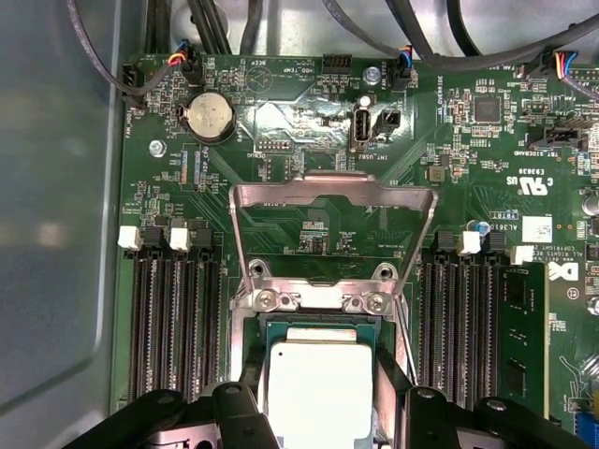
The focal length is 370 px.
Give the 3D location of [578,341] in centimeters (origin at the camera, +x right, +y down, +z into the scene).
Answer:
(12.3, 4.8, 16.0)

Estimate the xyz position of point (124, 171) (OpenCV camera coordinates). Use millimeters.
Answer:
(-78, -27, 166)

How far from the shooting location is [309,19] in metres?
0.183

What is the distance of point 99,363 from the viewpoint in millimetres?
155

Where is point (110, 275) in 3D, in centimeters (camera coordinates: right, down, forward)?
(-8.1, 1.9, 16.0)

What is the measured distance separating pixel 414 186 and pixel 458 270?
1.61 inches

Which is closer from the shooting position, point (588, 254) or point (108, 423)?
point (108, 423)

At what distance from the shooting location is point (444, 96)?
0.165 metres

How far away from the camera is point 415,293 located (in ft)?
0.527

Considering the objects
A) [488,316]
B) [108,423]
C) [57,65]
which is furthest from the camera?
[488,316]

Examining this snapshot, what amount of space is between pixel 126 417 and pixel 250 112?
0.416 feet

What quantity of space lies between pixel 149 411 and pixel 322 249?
9.4 centimetres

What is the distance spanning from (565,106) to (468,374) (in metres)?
0.127

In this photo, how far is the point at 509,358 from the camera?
0.488 ft

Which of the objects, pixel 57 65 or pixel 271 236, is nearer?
pixel 57 65

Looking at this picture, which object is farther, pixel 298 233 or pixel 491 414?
pixel 298 233

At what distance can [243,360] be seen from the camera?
16.1 cm

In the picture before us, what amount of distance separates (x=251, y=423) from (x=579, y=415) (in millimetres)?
155

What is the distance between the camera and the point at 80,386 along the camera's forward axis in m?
0.143

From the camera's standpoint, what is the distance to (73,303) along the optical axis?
0.453 feet

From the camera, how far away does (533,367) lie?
0.438 feet

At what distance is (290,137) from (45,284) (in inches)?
4.32

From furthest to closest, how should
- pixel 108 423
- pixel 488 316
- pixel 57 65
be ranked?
pixel 488 316 > pixel 57 65 > pixel 108 423
